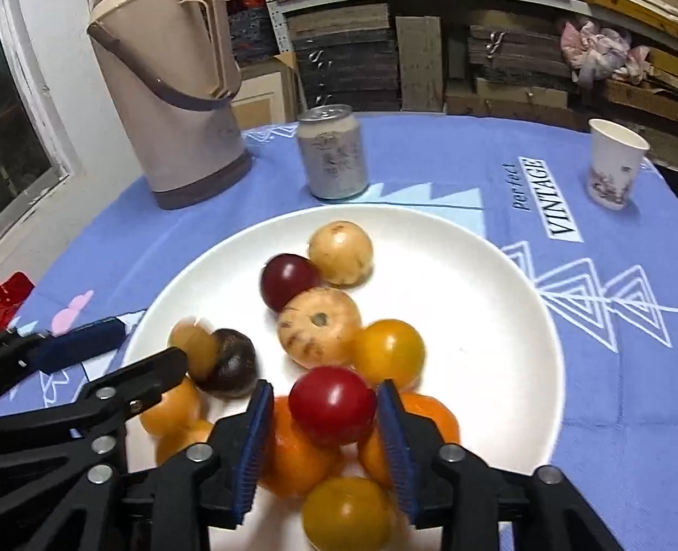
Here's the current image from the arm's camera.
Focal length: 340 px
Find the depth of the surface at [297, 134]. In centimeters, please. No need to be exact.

Roughly 31 cm.

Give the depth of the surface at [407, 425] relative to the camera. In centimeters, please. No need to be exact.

Roughly 9 cm.

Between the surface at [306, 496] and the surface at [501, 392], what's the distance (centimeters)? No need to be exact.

Roughly 11 cm.

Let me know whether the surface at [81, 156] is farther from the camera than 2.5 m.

No.

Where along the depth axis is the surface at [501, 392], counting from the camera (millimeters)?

Roughly 158 mm.

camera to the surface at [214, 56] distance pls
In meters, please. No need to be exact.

Roughly 0.33 m.

